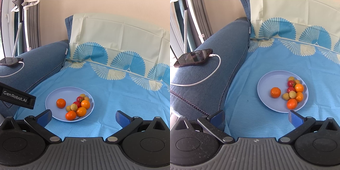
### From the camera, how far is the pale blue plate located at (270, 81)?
It's 38.8 cm away.

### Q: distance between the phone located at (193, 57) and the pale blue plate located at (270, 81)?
About 30.4 cm apart.

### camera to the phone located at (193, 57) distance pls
Approximately 27.1 cm.

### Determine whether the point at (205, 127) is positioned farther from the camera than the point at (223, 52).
Nope.

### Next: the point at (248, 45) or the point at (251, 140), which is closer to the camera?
The point at (251, 140) sits closer.

